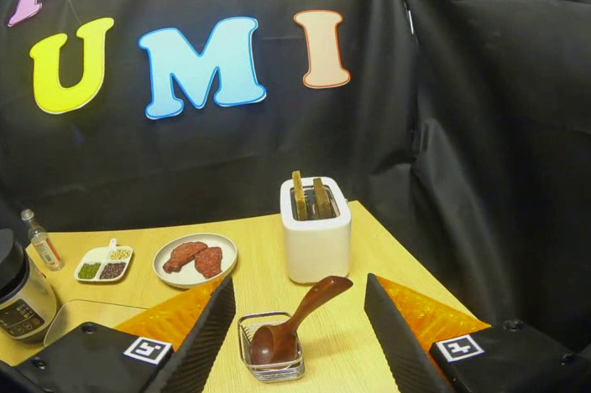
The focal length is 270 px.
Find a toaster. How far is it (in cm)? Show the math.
Pixel: (316, 231)
Opposite edges: (284, 232), (351, 225)
Apparent size = sqrt((351 - 284)**2 + (232 - 225)**2) = 67 px
Real size ~ 11.3 cm
Distance from the camera = focal length * real size / apparent size = 270 * 11.3 / 67 = 45.5 cm
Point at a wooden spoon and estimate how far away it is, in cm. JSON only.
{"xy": [320, 297], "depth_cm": 25.0}
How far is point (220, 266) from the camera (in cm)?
53.1
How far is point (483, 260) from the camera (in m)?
0.661
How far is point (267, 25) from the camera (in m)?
0.709
